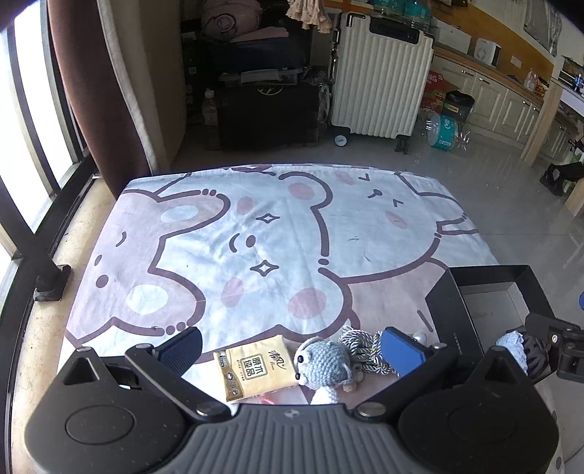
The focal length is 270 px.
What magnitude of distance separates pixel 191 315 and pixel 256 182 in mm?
276

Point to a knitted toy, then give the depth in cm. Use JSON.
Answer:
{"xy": [324, 362], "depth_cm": 23.7}

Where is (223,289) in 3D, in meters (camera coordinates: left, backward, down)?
(0.087, -0.338, 0.029)

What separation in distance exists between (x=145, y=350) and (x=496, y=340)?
0.407m

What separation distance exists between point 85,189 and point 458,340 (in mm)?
859

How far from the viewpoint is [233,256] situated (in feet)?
1.227

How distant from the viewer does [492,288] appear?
1.156ft

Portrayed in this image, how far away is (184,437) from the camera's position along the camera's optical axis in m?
0.049

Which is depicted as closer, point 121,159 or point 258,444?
point 258,444

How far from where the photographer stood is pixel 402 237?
42.0cm

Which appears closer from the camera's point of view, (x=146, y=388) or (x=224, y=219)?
(x=146, y=388)

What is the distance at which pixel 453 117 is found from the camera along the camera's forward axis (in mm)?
1106

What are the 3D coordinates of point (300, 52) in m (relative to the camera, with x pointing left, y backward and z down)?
(-0.029, -0.717, -0.732)

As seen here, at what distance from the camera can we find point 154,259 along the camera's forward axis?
0.364m

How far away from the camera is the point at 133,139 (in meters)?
0.422

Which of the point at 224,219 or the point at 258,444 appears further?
the point at 224,219

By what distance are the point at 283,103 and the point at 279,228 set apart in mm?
590

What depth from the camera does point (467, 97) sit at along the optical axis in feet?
3.354

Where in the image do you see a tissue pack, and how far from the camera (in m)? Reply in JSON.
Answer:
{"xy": [257, 366], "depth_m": 0.254}
